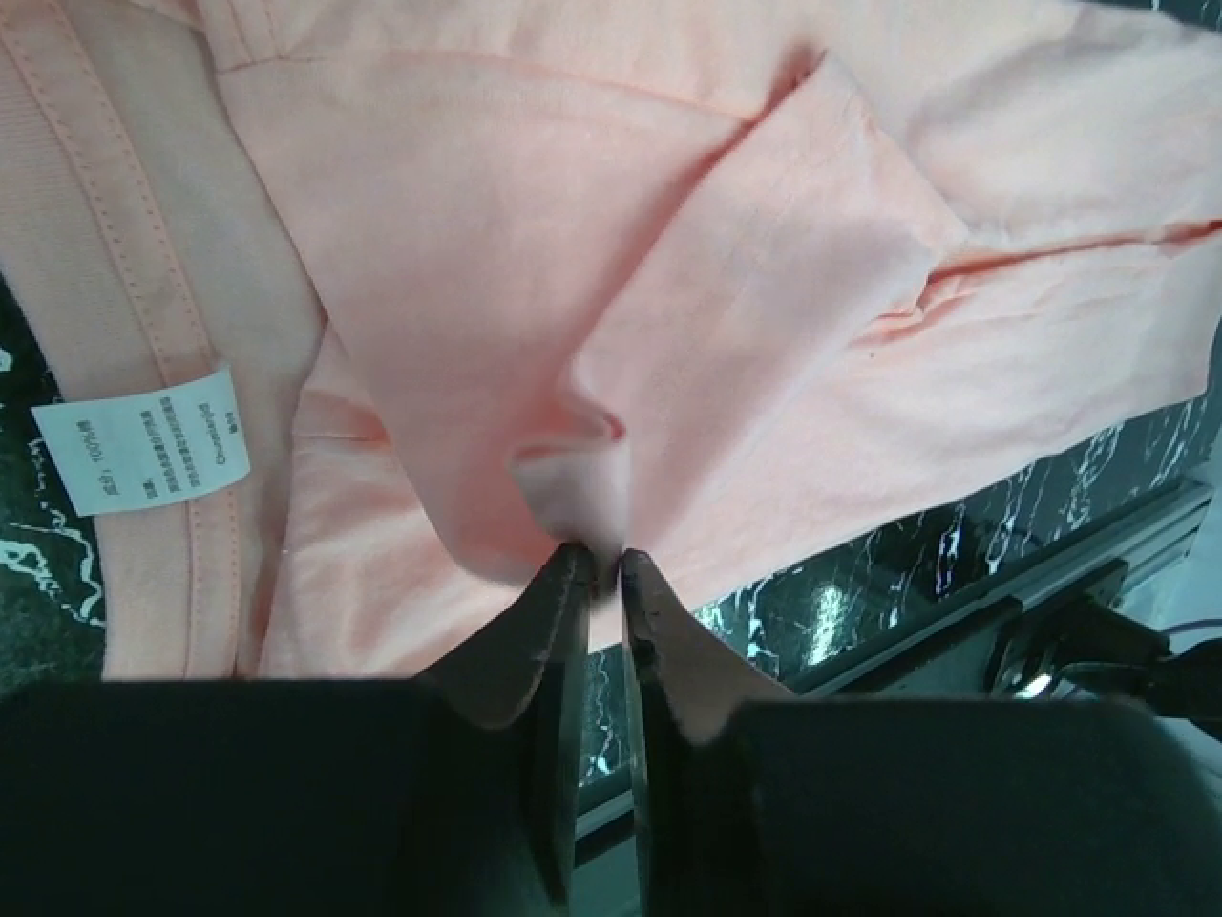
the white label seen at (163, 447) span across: 24 millimetres
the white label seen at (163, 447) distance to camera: 159 millimetres
